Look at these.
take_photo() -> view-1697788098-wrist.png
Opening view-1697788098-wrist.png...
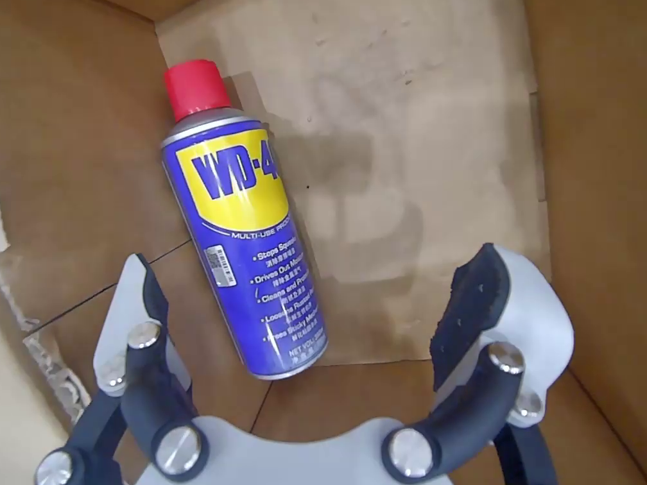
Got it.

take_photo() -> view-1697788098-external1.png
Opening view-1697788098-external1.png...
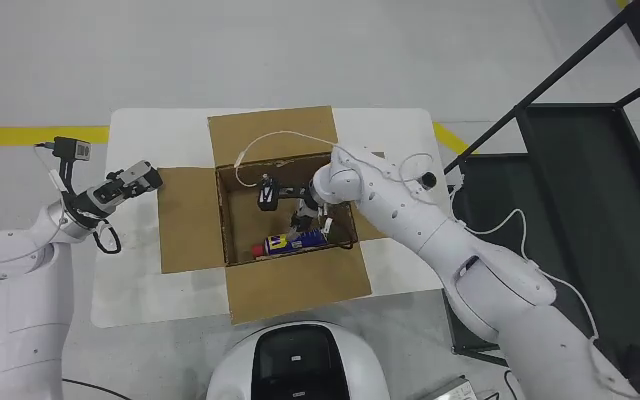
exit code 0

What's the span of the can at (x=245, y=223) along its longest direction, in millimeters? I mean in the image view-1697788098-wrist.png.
198 mm
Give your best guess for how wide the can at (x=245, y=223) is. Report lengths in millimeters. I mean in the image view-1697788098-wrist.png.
59 mm
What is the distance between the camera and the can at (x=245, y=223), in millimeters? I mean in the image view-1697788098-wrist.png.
169 mm
